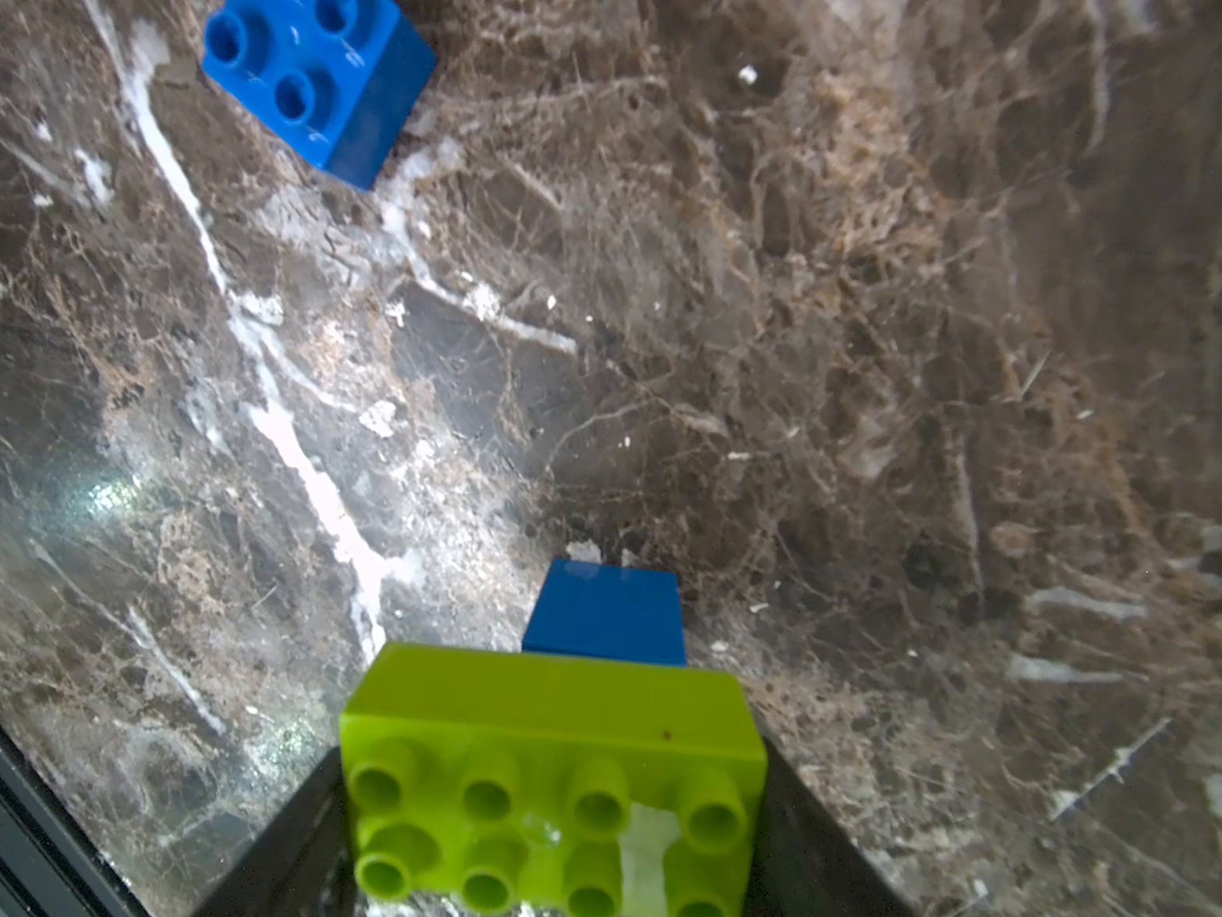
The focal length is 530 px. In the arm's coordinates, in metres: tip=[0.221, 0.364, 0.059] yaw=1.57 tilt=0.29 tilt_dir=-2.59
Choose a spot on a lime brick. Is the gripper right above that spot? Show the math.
Lime brick: at (553, 780)
Going straight down, the gripper lands at: (551, 770)
Error right in the image ≈ 0.002 m
Error up in the image ≈ 0.011 m
Image right, in the arm's axes = (cos(yaw), sin(yaw)) = (cos(1.57), sin(1.57)) = (0.001, 1.000)
Image up, in the arm's axes = (-sin(yaw), cos(yaw)) = (-1.000, 0.001)
Move = error right × image right + error up × image up = 0.002 × (0.001, 1.000) + 0.011 × (-1.000, 0.001) = (-0.011, 0.002) m
New position = tip + move = (0.221, 0.364) + (-0.011, 0.002) = (0.210, 0.366) m
Distance to move = √((-0.011)² + 0.002²) = 0.011 m
Lined up (within 0.02 m)? 0.011 < 0.02, so yes
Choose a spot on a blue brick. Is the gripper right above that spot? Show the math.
Blue brick: at (605, 610)
Going straight down, the gripper lands at: (551, 770)
Error right in the image ≈ 0.008 m
Error up in the image ≈ 0.017 m
Image right, in the arm's axes = (cos(yaw), sin(yaw)) = (cos(1.57), sin(1.57)) = (0.001, 1.000)
Image up, in the arm's axes = (-sin(yaw), cos(yaw)) = (-1.000, 0.001)
Move = error right × image right + error up × image up = 0.008 × (0.001, 1.000) + 0.017 × (-1.000, 0.001) = (-0.017, 0.008) m
New position = tip + move = (0.221, 0.364) + (-0.017, 0.008) = (0.204, 0.372) m
Distance to move = √((-0.017)² + 0.008²) = 0.019 m
Lined up (within 0.02 m)? 0.019 < 0.02, so yes
